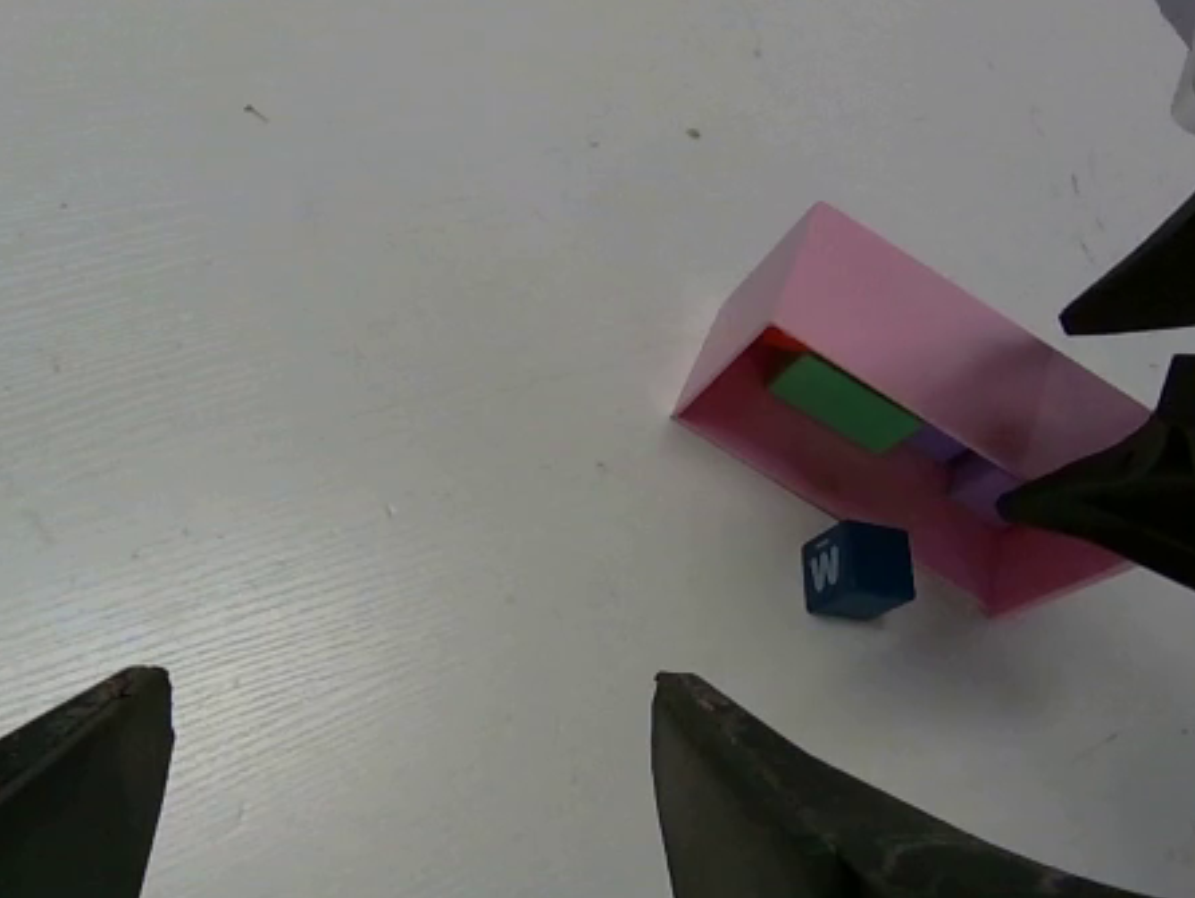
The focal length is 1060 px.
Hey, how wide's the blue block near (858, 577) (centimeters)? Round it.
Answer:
4 centimeters
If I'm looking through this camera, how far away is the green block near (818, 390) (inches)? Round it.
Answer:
17 inches
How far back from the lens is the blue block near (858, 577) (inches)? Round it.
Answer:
16 inches
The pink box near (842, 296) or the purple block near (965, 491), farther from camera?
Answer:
The purple block
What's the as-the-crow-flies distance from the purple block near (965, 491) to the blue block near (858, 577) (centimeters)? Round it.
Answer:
10 centimeters
